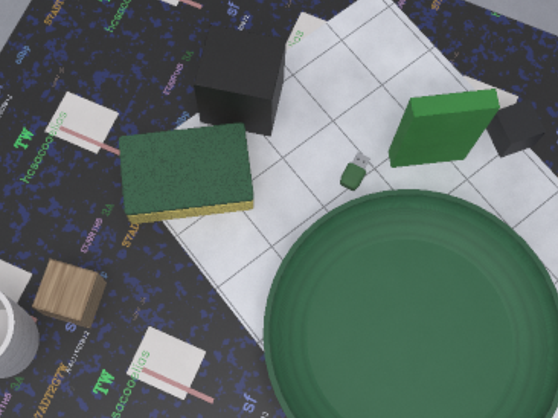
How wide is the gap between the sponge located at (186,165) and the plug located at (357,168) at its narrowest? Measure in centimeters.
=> 7.3 cm.
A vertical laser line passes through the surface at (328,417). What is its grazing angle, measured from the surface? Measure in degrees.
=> 69 degrees.
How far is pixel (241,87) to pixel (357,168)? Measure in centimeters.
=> 12.2 cm.
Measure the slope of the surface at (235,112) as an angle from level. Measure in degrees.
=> 90 degrees.
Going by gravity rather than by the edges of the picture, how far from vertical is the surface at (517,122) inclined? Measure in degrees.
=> 90 degrees.
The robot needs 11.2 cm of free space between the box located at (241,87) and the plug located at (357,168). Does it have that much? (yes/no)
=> No.
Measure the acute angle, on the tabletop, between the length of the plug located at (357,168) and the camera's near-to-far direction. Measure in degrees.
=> 24 degrees.
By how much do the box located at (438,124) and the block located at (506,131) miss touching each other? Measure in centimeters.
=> 2.6 cm.
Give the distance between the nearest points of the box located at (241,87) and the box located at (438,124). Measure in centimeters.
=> 10.0 cm.
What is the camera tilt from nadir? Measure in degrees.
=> 18 degrees.
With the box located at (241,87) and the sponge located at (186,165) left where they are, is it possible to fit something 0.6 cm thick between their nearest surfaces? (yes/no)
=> No.
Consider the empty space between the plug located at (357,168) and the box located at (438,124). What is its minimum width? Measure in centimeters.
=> 1.7 cm.
